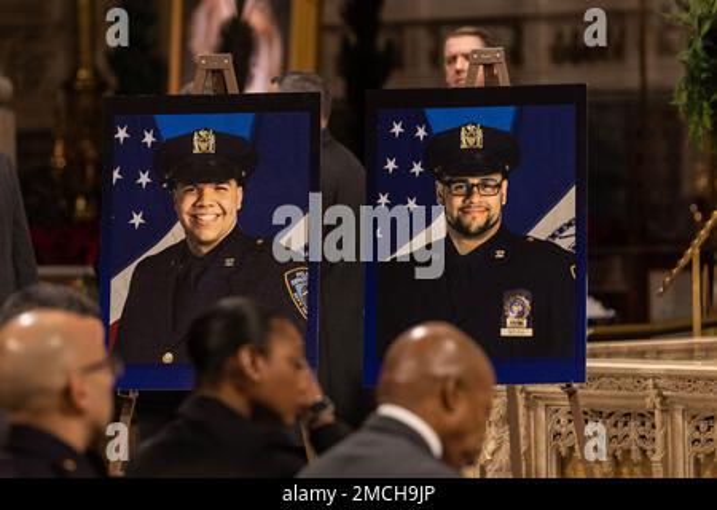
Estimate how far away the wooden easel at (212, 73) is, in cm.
1234.7
